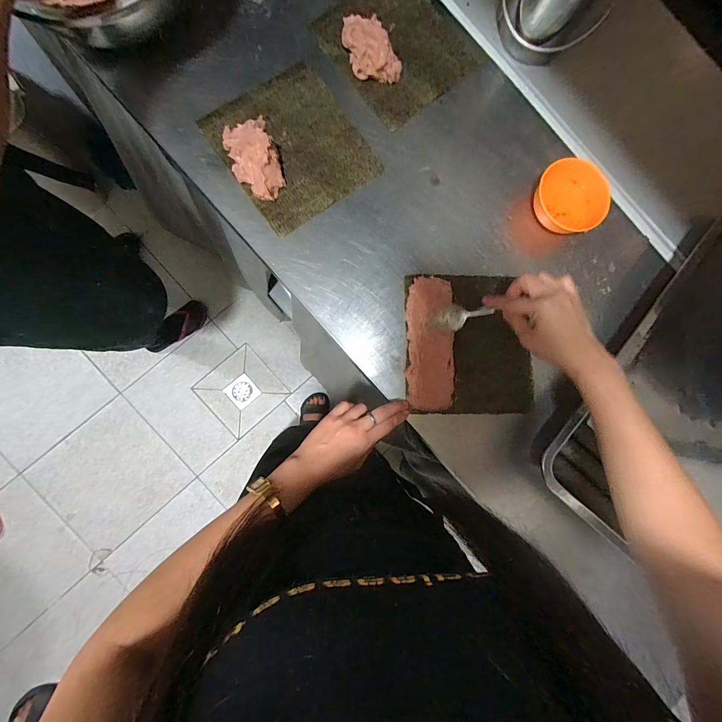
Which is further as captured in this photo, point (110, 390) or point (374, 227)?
point (110, 390)

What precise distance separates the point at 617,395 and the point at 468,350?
0.184 metres

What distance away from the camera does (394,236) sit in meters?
0.492

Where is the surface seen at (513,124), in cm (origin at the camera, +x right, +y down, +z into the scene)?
(23.8, -36.8, 53.0)

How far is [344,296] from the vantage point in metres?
0.477

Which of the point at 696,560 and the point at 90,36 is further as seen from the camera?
the point at 90,36

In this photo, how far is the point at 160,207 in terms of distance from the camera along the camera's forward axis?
1049 millimetres

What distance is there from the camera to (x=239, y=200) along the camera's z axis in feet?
1.525

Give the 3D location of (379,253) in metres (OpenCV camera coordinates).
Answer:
(0.026, -0.153, 0.487)

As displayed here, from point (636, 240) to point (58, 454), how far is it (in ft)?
5.292

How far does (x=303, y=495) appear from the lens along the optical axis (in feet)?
1.249

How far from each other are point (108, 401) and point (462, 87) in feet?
4.295

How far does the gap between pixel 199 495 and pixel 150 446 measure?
237 mm

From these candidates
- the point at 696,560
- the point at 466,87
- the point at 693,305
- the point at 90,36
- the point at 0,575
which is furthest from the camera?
the point at 0,575

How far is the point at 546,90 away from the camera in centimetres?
54.9

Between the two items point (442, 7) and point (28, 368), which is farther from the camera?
point (28, 368)

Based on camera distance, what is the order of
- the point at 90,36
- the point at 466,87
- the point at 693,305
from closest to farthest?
the point at 90,36 → the point at 466,87 → the point at 693,305

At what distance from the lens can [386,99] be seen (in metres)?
0.511

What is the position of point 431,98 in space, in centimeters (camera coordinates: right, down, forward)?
(10.7, -39.8, 51.7)

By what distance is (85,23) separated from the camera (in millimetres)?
413

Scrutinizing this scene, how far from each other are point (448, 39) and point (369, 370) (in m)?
0.526

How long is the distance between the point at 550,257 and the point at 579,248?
0.161ft

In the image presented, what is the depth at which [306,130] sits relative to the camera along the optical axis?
486 mm
